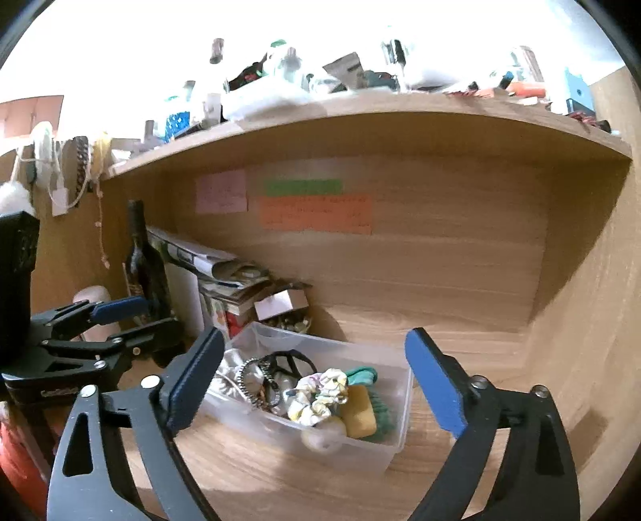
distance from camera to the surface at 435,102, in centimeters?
13.2

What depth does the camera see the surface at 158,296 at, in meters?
0.337

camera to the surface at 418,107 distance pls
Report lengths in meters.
0.138

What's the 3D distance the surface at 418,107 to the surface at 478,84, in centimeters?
6.5

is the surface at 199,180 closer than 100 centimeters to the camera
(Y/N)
Y.

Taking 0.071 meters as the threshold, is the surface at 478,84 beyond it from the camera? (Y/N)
Y.

